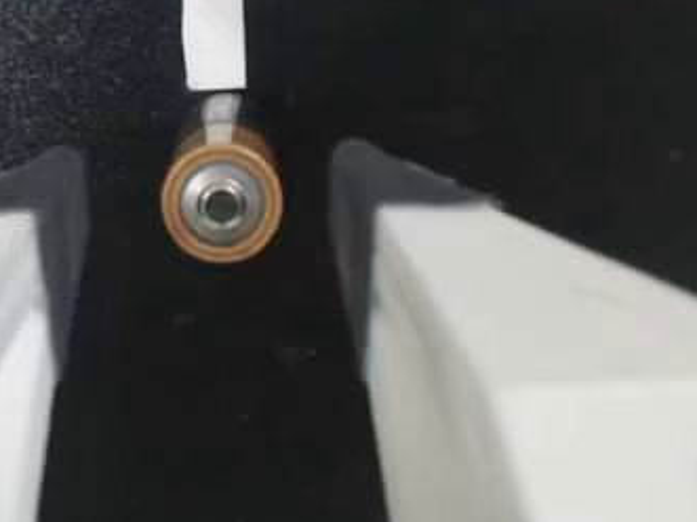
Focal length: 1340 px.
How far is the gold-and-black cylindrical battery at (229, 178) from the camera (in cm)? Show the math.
True span ≈ 1.3 cm
Edge pixels: (165, 178), (279, 178)
Span in the image = 279 - 165 = 114 px
Depth = focal length · true span / span in the image = 1340 · 1.3 / 114 = 15.3 cm
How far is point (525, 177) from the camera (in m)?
0.198
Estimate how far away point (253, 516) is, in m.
0.208
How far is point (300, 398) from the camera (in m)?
0.205
